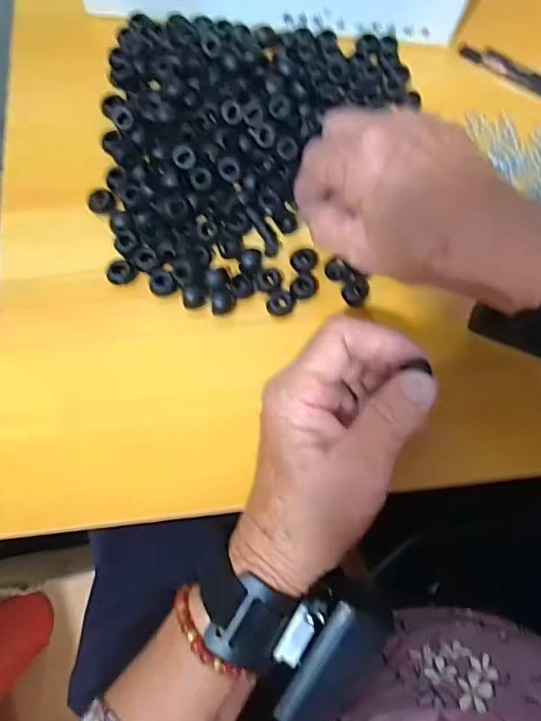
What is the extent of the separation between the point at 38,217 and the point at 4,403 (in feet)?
0.431

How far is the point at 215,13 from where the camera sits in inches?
14.87

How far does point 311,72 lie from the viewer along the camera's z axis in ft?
1.196

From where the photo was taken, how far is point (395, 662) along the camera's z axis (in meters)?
0.316

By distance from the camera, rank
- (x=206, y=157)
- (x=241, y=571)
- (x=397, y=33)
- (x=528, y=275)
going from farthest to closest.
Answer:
(x=397, y=33) → (x=206, y=157) → (x=241, y=571) → (x=528, y=275)

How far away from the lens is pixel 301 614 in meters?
0.261

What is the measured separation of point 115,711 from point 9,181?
0.319 m

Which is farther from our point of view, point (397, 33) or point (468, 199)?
point (397, 33)

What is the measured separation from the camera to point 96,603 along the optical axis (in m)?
0.368

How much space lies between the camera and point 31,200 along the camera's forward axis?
1.184ft

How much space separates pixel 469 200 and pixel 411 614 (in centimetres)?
28.9

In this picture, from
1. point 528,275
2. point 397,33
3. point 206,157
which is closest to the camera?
point 528,275

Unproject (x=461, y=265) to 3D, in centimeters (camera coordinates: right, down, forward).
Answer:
(8.9, -4.4, 23.4)

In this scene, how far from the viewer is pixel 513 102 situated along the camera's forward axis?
365mm

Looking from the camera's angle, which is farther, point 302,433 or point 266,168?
point 266,168

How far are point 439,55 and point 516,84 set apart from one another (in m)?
0.062

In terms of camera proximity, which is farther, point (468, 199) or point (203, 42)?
point (203, 42)

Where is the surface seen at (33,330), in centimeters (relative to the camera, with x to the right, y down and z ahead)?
(-15.7, -2.1, 34.9)

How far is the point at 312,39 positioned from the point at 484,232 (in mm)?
245

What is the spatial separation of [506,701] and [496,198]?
0.260 meters

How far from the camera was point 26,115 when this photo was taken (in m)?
0.363

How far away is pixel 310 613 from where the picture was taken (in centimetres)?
26.1

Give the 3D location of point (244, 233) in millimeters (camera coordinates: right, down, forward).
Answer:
(-17, -86, 343)
